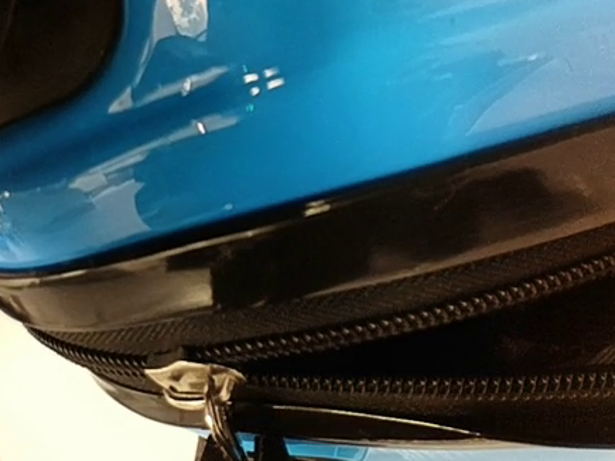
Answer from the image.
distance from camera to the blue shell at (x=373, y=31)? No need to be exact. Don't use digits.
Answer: Six centimetres
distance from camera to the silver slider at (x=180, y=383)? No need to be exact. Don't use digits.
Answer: Eight centimetres
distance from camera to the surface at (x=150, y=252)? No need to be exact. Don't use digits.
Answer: Seven centimetres
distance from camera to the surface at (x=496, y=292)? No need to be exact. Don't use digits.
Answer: Eight centimetres
